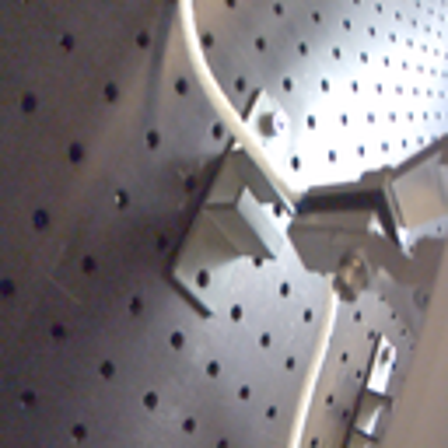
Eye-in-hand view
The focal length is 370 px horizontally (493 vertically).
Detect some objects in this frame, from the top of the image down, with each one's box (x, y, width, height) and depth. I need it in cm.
metal bracket: [172, 91, 122, 224], 15.7 cm
metal bracket: [346, 336, 50, 112], 25.0 cm

